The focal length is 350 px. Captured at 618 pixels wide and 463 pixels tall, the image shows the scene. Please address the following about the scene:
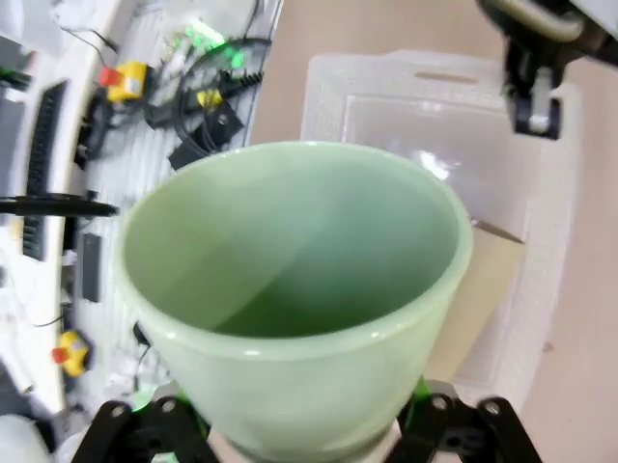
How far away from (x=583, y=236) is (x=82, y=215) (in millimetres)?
669

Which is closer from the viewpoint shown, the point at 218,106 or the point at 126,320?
the point at 218,106

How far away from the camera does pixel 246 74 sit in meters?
0.523

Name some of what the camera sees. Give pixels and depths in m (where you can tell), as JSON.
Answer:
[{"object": "brown cup", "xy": [483, 280], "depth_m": 0.216}, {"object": "green cup", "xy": [291, 280]}, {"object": "basket", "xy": [435, 72], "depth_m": 0.309}]

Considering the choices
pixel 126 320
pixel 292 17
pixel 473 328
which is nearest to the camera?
pixel 473 328

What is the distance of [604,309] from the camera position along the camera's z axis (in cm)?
25.5

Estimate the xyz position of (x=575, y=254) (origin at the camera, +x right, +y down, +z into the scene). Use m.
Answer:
(0.252, 0.009, 0.267)

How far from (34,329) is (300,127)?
839mm

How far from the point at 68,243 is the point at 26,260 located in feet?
0.492

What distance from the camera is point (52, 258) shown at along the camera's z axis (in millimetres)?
645

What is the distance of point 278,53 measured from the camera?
36.7 cm

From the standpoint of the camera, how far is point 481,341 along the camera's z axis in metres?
0.300

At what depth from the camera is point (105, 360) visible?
2.207 ft

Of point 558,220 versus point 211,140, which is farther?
point 211,140

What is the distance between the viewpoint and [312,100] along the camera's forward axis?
0.353m

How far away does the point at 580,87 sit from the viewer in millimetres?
256

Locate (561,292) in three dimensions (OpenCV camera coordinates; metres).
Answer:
(0.239, 0.045, 0.272)

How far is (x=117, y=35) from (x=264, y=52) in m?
0.453
